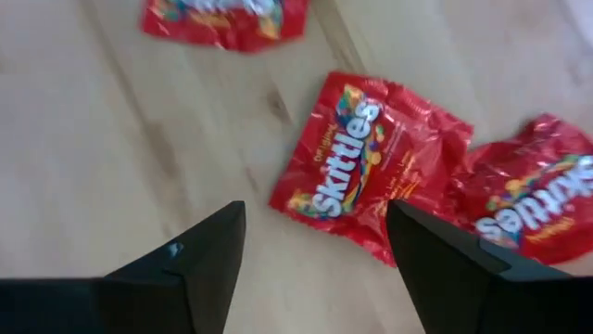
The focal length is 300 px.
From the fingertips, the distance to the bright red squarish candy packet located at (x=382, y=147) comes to 5 cm.
